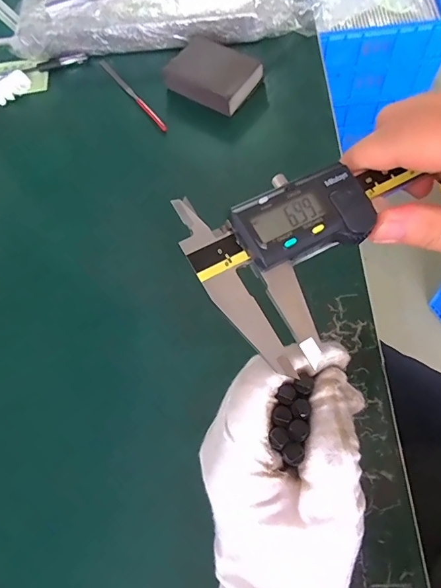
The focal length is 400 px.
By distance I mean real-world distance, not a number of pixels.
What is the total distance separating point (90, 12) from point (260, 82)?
9.12 inches

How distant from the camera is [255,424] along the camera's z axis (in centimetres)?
15.2

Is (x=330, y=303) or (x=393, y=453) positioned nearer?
(x=393, y=453)

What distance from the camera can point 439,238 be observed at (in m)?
0.17

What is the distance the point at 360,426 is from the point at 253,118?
350 mm

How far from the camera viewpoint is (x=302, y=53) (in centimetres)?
50.5

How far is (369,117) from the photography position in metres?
1.22

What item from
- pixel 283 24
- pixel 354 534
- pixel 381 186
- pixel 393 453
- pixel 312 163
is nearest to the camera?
pixel 354 534

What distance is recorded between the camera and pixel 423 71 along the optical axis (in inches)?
43.78

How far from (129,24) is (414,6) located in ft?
3.00

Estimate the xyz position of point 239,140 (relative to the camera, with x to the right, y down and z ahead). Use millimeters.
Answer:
(23, -172, 464)

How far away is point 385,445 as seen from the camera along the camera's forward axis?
11.83 inches

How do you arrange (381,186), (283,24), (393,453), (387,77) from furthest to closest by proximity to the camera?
1. (387,77)
2. (283,24)
3. (393,453)
4. (381,186)

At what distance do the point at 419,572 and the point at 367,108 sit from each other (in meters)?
1.23

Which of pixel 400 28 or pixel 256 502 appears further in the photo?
pixel 400 28

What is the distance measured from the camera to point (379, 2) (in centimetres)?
105.2

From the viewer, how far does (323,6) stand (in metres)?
1.06

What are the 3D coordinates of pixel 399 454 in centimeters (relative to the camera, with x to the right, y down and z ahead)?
(13.8, 12.3, 29.6)

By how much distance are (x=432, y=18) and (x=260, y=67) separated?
0.87m

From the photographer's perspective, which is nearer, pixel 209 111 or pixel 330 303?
pixel 330 303

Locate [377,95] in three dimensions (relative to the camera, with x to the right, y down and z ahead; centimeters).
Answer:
(45.1, -56.2, 116.1)

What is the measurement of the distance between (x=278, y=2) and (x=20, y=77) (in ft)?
1.07

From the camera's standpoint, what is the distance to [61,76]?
537mm
